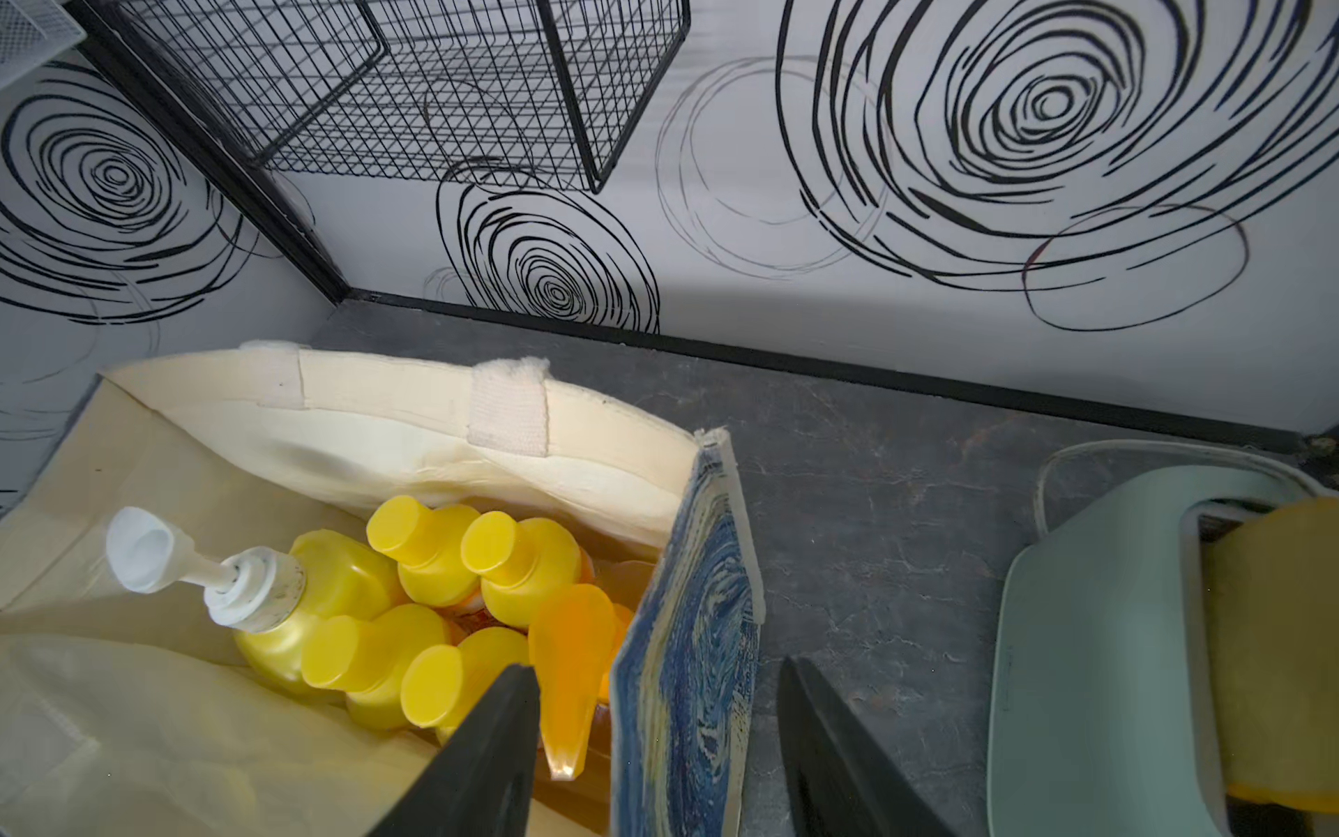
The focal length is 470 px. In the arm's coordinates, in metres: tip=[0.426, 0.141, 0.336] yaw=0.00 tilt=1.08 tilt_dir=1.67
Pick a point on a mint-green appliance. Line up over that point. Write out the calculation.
Mint-green appliance: pixel (1102, 616)
Going straight down, the gripper lands at: (723, 734)
Error right in the image ≈ 0.196 m
Error up in the image ≈ 0.048 m
Image right, in the arm's axes = (cos(yaw), sin(yaw)) = (cos(0.00), sin(0.00)) = (1.000, 0.000)
Image up, in the arm's axes = (-sin(yaw), cos(yaw)) = (0.000, 1.000)
Move = error right × image right + error up × image up = 0.196 × (1.000, 0.000) + 0.048 × (0.000, 1.000) = (0.196, 0.048) m
Target = tip + move = (0.426, 0.141) + (0.196, 0.048) = (0.622, 0.189) m
Distance to move = √(0.196² + 0.048²) = 0.202 m
Lined up already (within 0.02 m)? 0.202 ≥ 0.02, so no
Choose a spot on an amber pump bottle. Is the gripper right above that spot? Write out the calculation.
Amber pump bottle: pixel (573, 653)
Going straight down, the gripper lands at: (723, 734)
Error right in the image ≈ -0.041 m
Error up in the image ≈ 0.017 m
Image right, in the arm's axes = (cos(yaw), sin(yaw)) = (cos(0.00), sin(0.00)) = (1.000, 0.000)
Image up, in the arm's axes = (-sin(yaw), cos(yaw)) = (0.000, 1.000)
Move = error right × image right + error up × image up = -0.041 × (1.000, 0.000) + 0.017 × (0.000, 1.000) = (-0.041, 0.017) m
Target = tip + move = (0.426, 0.141) + (-0.041, 0.017) = (0.385, 0.158) m
Distance to move = √((-0.041)² + 0.017²) = 0.044 m
Lined up (within 0.02 m)? 0.044 ≥ 0.02, so no
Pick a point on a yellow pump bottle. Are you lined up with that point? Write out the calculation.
Yellow pump bottle: pixel (290, 580)
Going straight down, the gripper lands at: (723, 734)
Error right in the image ≈ -0.202 m
Error up in the image ≈ 0.055 m
Image right, in the arm's axes = (cos(yaw), sin(yaw)) = (cos(0.00), sin(0.00)) = (1.000, 0.000)
Image up, in the arm's axes = (-sin(yaw), cos(yaw)) = (0.000, 1.000)
Move = error right × image right + error up × image up = -0.202 × (1.000, 0.000) + 0.055 × (0.000, 1.000) = (-0.202, 0.055) m
Target = tip + move = (0.426, 0.141) + (-0.202, 0.055) = (0.224, 0.196) m
Distance to move = √((-0.202)² + 0.055²) = 0.209 m
Lined up (within 0.02 m)? 0.209 ≥ 0.02, so no
